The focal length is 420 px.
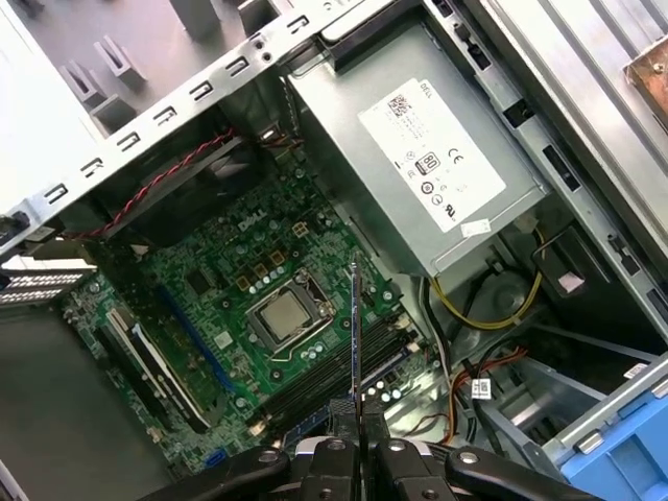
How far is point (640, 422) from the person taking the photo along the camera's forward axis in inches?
8.16

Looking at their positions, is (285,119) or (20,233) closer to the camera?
(20,233)

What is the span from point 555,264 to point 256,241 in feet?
0.762

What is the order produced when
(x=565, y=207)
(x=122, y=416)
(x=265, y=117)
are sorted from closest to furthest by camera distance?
(x=565, y=207) → (x=265, y=117) → (x=122, y=416)

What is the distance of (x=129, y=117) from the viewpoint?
1.161 ft

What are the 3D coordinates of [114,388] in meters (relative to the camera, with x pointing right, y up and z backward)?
(-0.188, -0.116, -0.356)

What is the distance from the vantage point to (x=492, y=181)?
22.1cm

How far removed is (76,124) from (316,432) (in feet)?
1.135

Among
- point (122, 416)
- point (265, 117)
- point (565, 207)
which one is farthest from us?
point (122, 416)

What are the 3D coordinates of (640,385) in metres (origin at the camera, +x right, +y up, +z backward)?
(0.159, -0.067, -0.211)

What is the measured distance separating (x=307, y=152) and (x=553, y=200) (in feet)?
0.649

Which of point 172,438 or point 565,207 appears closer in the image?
point 565,207

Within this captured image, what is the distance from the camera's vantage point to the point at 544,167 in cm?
21.3

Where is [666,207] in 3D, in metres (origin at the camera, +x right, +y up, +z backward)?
(0.167, 0.024, -0.204)

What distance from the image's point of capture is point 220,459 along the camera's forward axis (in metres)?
0.345

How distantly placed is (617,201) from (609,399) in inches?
4.01

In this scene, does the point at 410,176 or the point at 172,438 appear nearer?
the point at 410,176

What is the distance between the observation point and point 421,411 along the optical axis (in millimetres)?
363

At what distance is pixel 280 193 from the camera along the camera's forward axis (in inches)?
14.28

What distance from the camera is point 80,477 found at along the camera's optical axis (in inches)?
10.70

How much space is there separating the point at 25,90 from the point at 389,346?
0.399 meters

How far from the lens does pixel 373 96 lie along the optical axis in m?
0.223

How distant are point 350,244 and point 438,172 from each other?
0.151 metres
